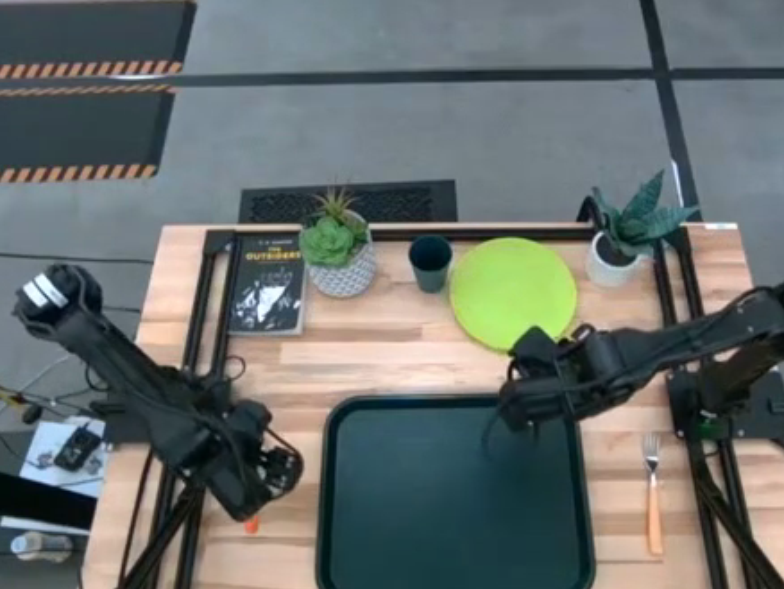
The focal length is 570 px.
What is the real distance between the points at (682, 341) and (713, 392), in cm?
31.6
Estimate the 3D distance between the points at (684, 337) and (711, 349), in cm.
3.1
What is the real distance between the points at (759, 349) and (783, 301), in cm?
9.7
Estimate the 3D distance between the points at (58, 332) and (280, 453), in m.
0.34
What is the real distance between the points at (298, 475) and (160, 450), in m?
0.23
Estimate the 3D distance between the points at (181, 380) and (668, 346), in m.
0.71
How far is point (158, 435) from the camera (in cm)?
69.5
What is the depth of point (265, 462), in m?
0.87
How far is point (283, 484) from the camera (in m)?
0.84
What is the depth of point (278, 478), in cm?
84.9
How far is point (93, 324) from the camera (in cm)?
67.2
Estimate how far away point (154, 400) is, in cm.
69.9
